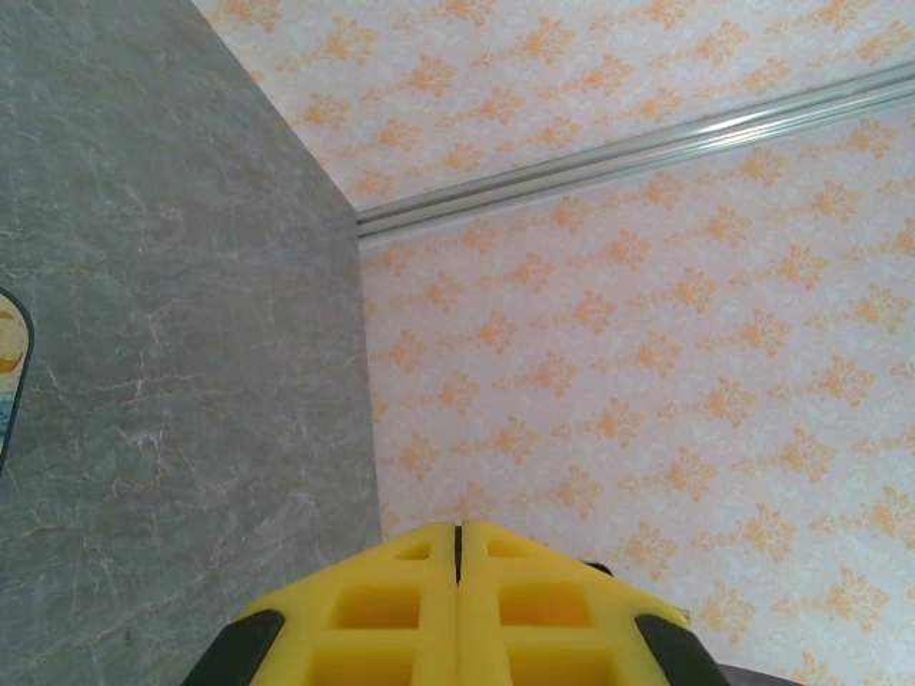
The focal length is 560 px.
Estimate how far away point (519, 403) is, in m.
0.698
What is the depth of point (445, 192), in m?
0.780
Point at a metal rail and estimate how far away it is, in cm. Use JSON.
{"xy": [888, 89], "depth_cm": 67.6}
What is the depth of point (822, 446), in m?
0.603
